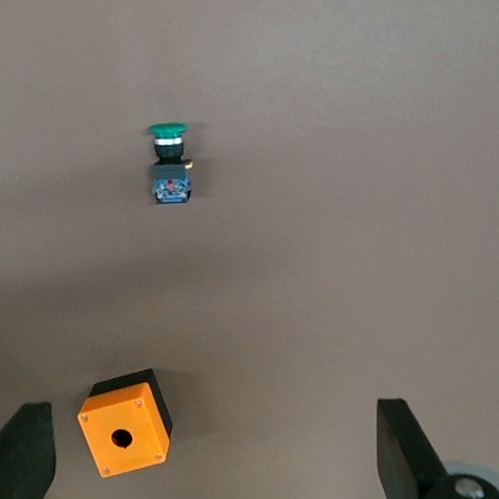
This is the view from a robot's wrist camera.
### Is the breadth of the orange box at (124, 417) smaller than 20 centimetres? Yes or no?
Yes.

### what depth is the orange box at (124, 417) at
56.7 centimetres.

